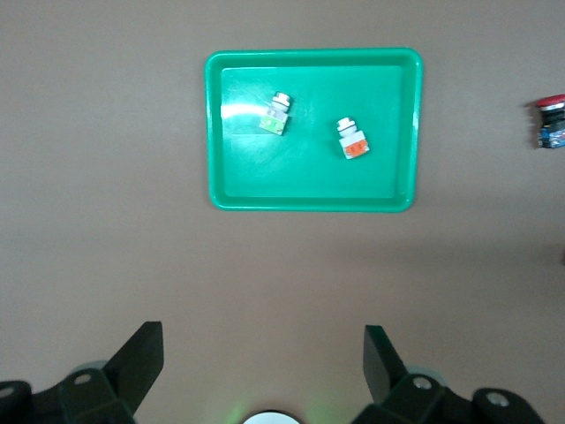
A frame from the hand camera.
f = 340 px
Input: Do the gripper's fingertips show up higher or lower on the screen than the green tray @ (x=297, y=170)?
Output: lower
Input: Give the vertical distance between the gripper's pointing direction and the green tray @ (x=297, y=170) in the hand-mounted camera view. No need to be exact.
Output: up by 4 inches
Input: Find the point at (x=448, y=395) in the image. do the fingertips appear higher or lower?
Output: higher
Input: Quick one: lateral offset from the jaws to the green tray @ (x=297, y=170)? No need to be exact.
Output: right by 1 inch
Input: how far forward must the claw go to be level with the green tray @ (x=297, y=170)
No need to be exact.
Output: 17 inches
